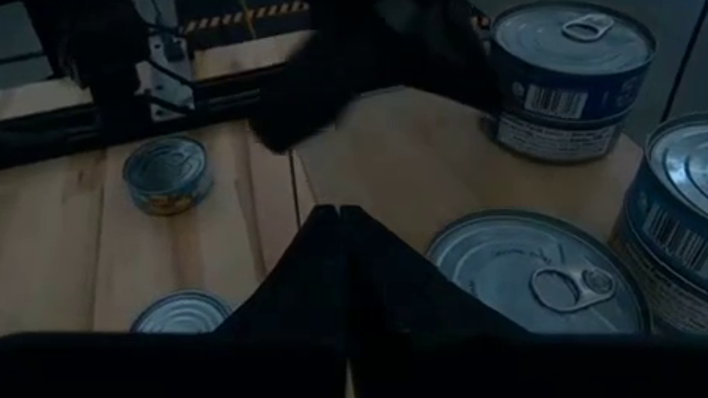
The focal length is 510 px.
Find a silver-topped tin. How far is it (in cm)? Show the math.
Pixel: (167, 175)
Edge pixels: (129, 188), (207, 162)
Apparent size = sqrt((207 - 129)^2 + (188 - 162)^2) = 82 px
Real size ≈ 7.9 cm
Distance from the camera = focal length * real size / apparent size = 510 * 7.9 / 82 = 49.1 cm
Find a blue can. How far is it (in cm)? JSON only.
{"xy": [573, 51], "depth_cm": 28.7}
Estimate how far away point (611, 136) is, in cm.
30.7
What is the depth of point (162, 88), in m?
0.61
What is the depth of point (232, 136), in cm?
58.5
